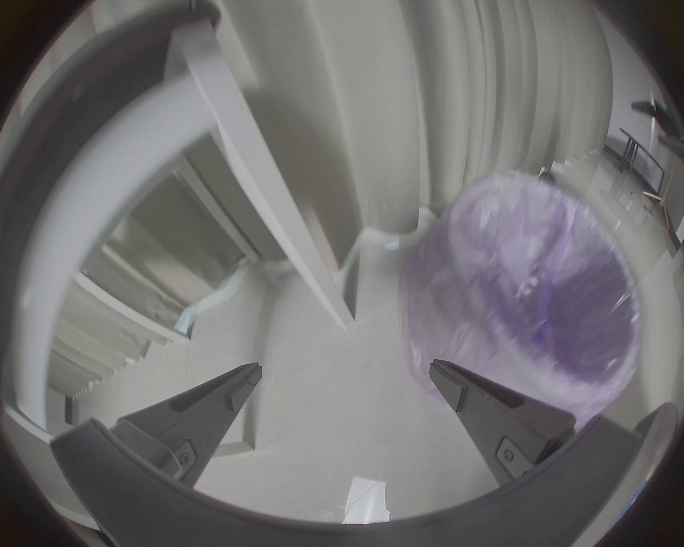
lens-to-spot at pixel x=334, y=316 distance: 31.8cm
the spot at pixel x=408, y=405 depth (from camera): 26.2cm
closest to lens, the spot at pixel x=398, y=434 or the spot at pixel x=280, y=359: the spot at pixel x=398, y=434
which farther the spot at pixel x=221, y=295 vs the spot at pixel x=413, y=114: the spot at pixel x=221, y=295
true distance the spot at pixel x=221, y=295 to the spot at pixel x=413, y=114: 65.9cm
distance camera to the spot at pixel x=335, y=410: 28.4cm
